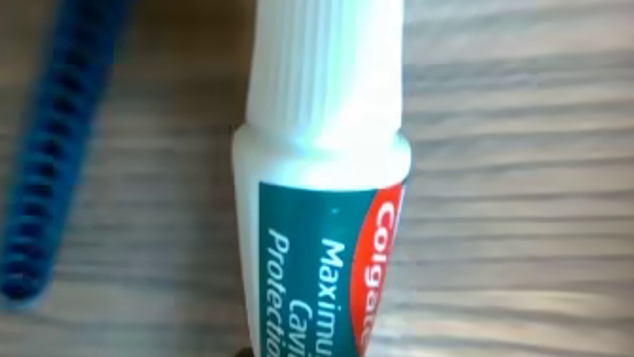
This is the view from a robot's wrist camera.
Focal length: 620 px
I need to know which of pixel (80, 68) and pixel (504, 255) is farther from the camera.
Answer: In this photo, of pixel (80, 68) and pixel (504, 255), the more distant one is pixel (504, 255).
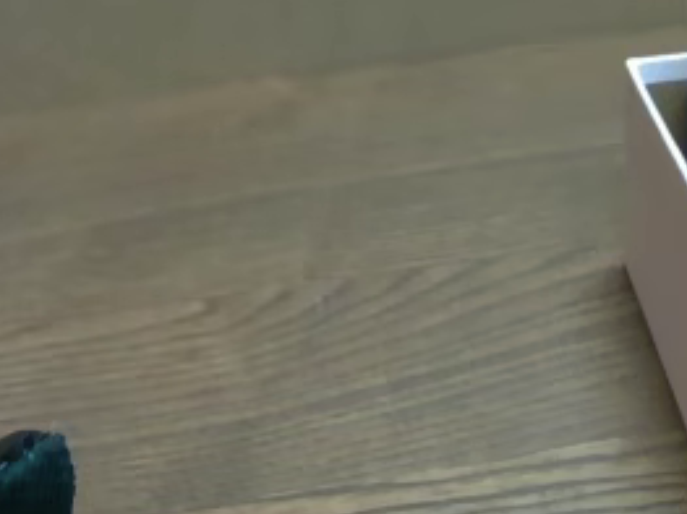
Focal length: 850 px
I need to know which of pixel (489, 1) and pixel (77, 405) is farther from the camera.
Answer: In this photo, of pixel (489, 1) and pixel (77, 405), the more distant one is pixel (489, 1).
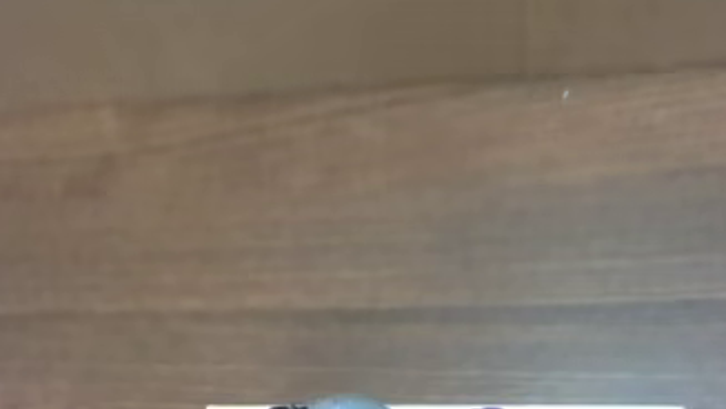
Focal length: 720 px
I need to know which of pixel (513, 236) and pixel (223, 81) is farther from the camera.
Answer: In this photo, of pixel (513, 236) and pixel (223, 81), the more distant one is pixel (223, 81).
